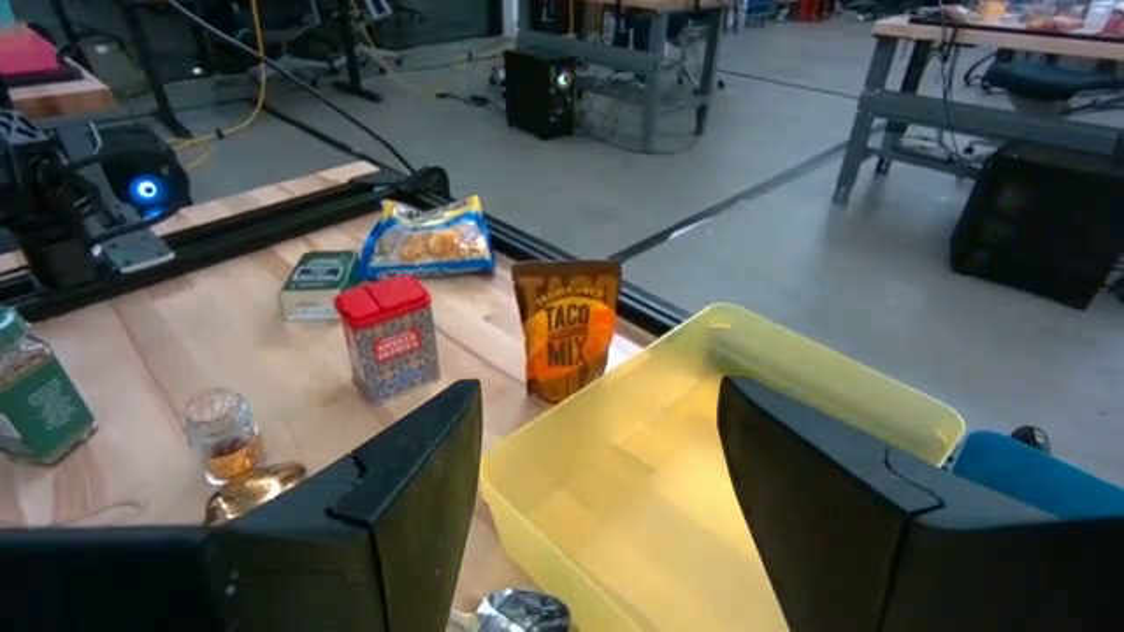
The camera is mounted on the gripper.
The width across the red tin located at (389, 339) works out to 6.6 cm.
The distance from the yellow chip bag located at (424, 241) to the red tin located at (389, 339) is 20.7 cm.
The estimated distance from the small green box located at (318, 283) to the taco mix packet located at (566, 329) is 26.6 cm.
